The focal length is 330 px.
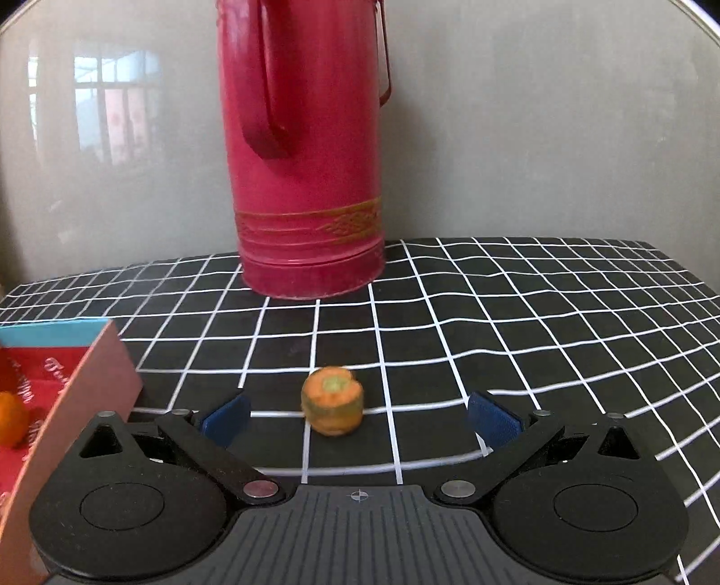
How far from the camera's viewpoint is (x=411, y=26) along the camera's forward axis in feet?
0.918

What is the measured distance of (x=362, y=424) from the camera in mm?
177

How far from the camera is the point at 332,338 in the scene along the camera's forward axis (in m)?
0.243

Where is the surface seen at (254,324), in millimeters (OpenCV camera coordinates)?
(-84, 10, 260)

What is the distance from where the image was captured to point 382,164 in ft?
1.210

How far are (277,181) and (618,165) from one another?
495 millimetres

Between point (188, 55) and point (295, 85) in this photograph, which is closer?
point (295, 85)

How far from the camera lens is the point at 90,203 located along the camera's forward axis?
0.351 metres

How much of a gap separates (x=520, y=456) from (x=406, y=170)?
0.370 meters

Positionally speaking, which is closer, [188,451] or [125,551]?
[125,551]

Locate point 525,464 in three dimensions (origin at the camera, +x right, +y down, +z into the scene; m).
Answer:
(0.037, 0.034, 0.063)

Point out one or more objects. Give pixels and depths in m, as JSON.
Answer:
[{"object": "tall red thermos flask", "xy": [311, 149], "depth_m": 0.226}, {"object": "small orange-and-green fruit", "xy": [333, 407], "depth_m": 0.163}]

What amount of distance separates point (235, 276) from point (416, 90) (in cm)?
29.4

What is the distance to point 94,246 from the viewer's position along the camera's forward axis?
0.384 meters

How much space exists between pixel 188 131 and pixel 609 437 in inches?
17.87

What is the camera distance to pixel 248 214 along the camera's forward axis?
0.873 ft

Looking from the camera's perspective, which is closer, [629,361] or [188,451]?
[188,451]

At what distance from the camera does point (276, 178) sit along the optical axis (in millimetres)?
237
